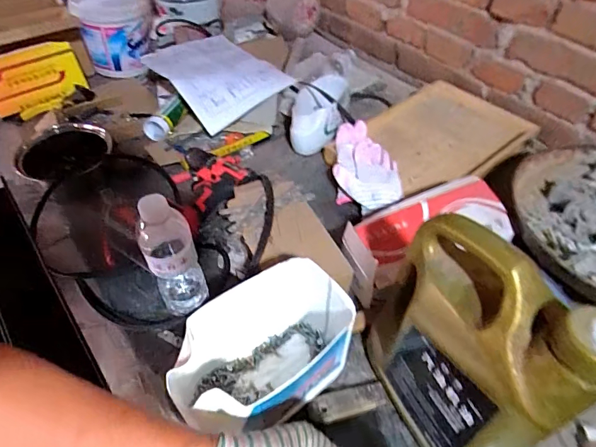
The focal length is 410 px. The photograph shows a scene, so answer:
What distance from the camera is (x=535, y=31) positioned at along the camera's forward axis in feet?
2.54

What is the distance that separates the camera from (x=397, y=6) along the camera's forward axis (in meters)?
1.01

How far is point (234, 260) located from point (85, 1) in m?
0.69

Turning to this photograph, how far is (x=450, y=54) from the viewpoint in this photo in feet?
3.02

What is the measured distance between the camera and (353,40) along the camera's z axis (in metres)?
1.17

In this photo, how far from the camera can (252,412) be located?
38.4 centimetres

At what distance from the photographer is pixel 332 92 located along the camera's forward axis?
86.9 centimetres

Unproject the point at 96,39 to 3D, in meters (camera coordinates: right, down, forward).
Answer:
(-0.458, -0.417, 0.935)

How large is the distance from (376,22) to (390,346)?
86.8 cm

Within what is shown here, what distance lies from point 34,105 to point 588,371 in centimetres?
103.9

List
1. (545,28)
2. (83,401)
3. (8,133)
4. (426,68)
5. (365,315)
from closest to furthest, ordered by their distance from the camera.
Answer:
1. (83,401)
2. (365,315)
3. (545,28)
4. (426,68)
5. (8,133)

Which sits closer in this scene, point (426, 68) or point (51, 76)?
point (51, 76)

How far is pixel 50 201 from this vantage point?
28.36 inches

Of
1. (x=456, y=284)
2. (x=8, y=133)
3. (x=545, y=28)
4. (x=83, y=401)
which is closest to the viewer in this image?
(x=83, y=401)

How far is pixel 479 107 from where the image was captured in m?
0.91

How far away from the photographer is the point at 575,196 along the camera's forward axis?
0.62 metres

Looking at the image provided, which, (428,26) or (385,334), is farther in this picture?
(428,26)

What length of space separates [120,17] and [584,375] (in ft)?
3.43

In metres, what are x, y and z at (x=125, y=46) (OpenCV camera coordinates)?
(-0.398, -0.408, 0.952)

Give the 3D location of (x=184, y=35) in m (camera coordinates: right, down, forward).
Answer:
(-0.291, -0.483, 1.059)

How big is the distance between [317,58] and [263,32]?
0.16m

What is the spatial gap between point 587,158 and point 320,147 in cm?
47.3

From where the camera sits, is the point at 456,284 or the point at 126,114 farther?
the point at 126,114
